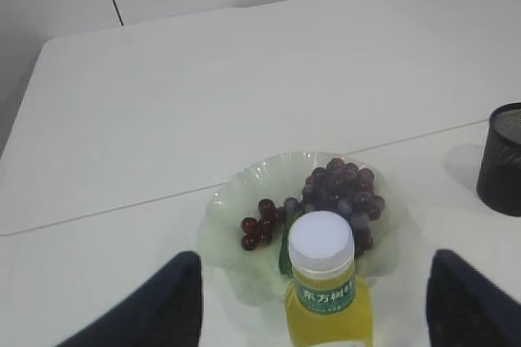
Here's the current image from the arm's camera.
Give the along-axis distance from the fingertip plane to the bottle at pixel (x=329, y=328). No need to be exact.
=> around 15 cm
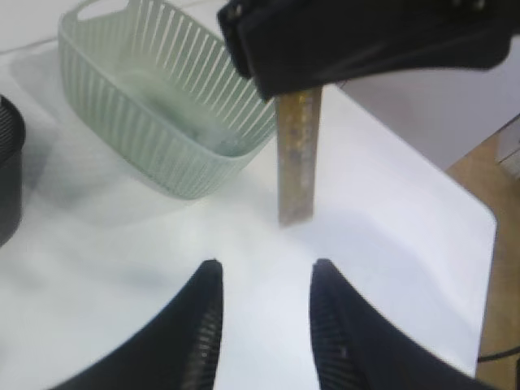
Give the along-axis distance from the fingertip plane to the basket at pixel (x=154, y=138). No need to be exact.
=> around 24 cm
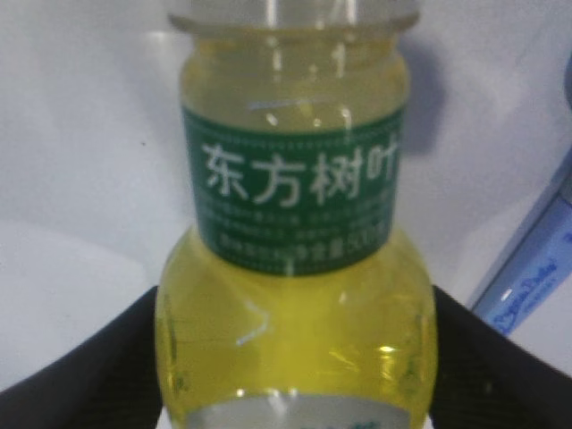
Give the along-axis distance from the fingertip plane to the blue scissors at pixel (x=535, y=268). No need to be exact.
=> around 2 cm
